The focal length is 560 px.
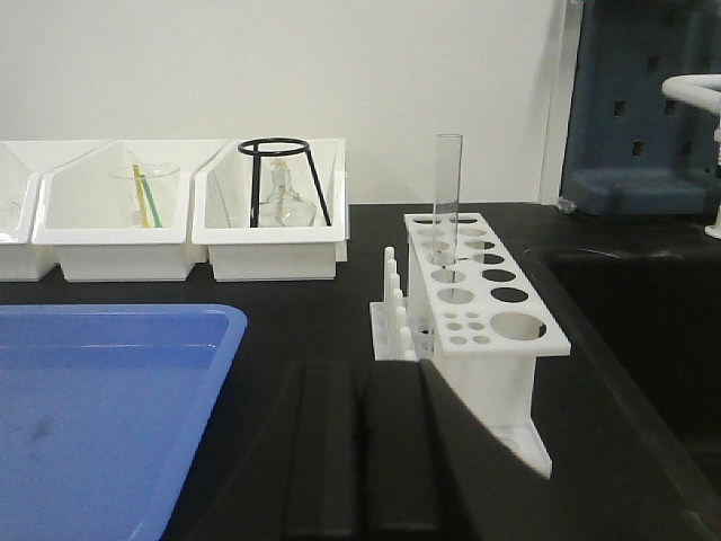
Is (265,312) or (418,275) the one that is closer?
(418,275)

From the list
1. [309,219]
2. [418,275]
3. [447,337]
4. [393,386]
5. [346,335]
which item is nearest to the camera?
[393,386]

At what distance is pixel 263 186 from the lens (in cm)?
64.5

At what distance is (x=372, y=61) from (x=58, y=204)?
43.9 cm

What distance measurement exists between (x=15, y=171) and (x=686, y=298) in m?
0.872

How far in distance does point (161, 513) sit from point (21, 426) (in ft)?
0.576

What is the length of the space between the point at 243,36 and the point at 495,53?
0.346 meters

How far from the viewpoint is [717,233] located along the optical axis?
2.293 feet

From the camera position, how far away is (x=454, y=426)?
88 mm

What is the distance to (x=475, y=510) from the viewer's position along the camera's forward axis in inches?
2.64

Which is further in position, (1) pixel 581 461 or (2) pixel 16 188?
(2) pixel 16 188

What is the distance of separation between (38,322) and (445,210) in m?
0.355

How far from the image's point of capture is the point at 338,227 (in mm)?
562

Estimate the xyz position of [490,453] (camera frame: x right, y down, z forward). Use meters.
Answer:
(0.019, 0.029, 0.081)

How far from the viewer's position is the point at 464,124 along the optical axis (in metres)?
0.807

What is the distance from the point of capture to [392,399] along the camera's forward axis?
0.320 feet

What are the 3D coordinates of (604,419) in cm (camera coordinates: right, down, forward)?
(16.8, 11.4, 38.7)

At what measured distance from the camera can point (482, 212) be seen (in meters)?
0.809

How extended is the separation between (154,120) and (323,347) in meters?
0.506

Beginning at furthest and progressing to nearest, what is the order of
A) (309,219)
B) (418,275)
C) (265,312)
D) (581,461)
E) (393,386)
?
(309,219)
(265,312)
(418,275)
(581,461)
(393,386)

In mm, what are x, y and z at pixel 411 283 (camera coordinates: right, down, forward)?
(41, 24, 456)

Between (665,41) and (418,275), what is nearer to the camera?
(418,275)

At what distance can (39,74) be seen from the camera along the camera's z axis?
30.80 inches
